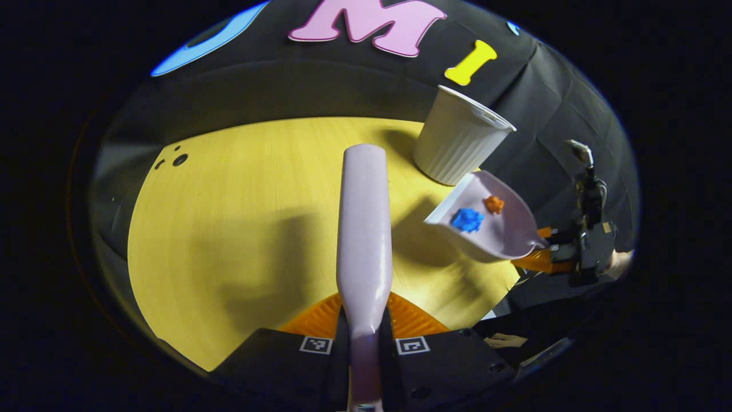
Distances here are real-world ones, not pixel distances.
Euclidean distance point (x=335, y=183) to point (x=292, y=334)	13 inches
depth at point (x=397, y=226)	13 inches
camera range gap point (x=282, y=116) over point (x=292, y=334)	16 inches
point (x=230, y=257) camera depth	9 inches
